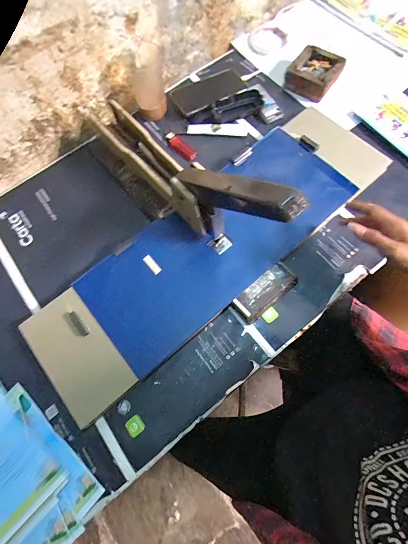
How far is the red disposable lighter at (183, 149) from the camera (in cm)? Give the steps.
Edge pixels: (166, 134), (194, 159)
Physical size ≈ 8.1 cm
Size in the image = √((194 - 166)² + (159 - 134)²) = 38 px
Focal length ≈ 280 px
Distance = focal length × physical size / size in the image = 280 × 8.1 / 38 = 59.7 cm
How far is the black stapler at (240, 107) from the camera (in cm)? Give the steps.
Edge pixels: (211, 113), (262, 98)
Physical size ≈ 11.2 cm
Size in the image = √((262 - 211)² + (113 - 98)²) = 53 px
Distance = focal length × physical size / size in the image = 280 × 11.2 / 53 = 59.2 cm
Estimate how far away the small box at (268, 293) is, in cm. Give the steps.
Edge pixels: (240, 314), (289, 270)
Physical size ≈ 11.1 cm
Size in the image = √((289 - 240)² + (314 - 270)²) = 66 px
Distance = focal length × physical size / size in the image = 280 × 11.1 / 66 = 47.1 cm
